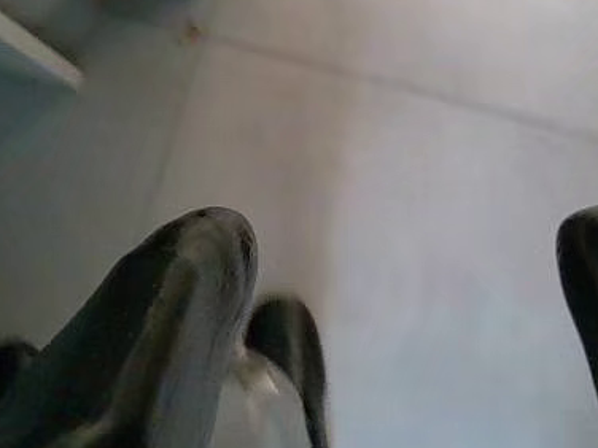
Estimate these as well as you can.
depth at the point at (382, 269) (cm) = 63.4
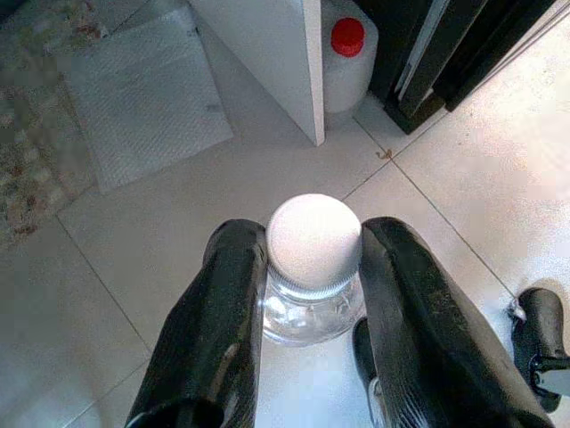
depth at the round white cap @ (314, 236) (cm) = 9.5
